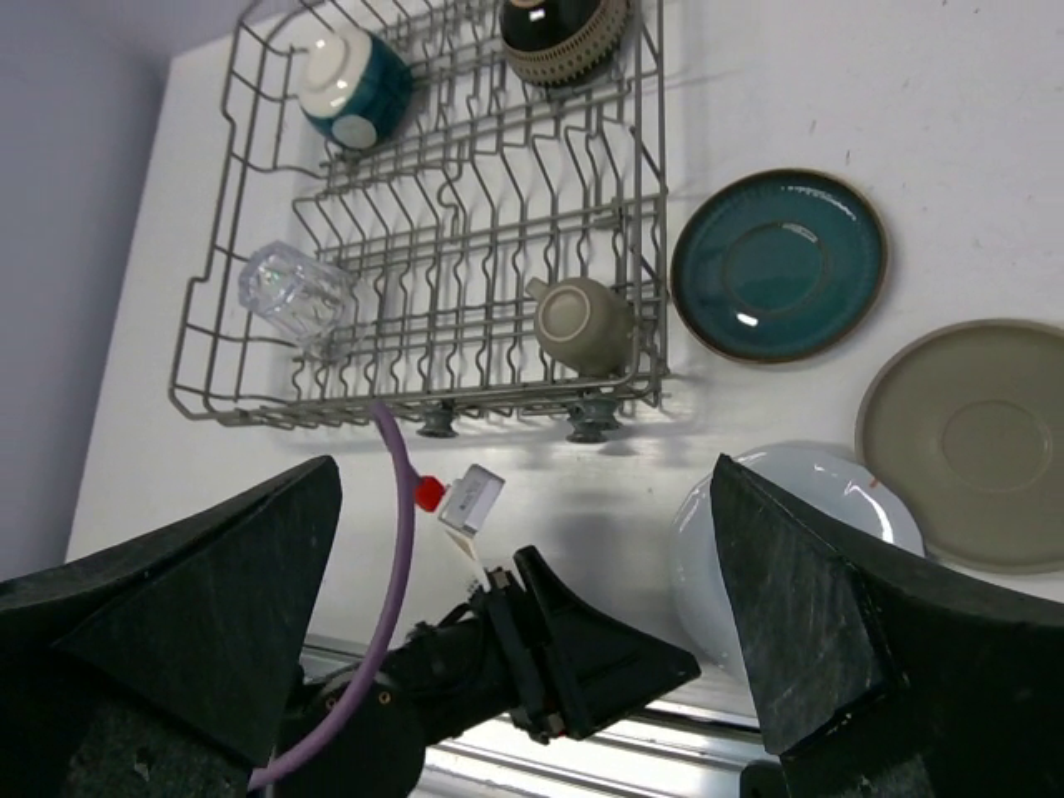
In terms of width, is the teal plate at <782, 258> larger than 9 cm? -> yes
Which way along the image's horizontal axis does the rack at <507, 183> need to go to meet the teal plate at <782, 258>? Reply with left or right. -> right
Which direction, right or left, gets the teal plate at <782, 258> over to the mug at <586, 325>? -> left
Ignoring left and right, is the rack at <507, 183> up or down from the mug in the picture? -> up
